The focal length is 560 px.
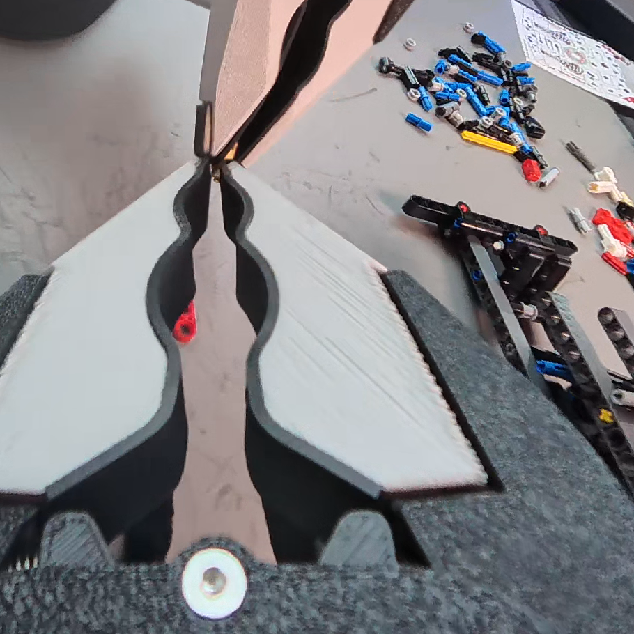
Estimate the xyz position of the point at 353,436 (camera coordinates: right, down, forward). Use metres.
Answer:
(0.003, 0.013, 0.075)

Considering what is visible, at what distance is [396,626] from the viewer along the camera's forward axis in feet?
0.18

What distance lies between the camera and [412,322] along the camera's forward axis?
9.2 cm

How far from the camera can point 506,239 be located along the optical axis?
0.30 m

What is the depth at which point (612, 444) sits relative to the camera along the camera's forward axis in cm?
21.5

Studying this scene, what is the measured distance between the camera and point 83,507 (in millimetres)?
65

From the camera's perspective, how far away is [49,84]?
21.2cm

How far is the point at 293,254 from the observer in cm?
10.1

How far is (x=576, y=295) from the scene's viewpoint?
32.3 cm

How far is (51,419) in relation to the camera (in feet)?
0.23
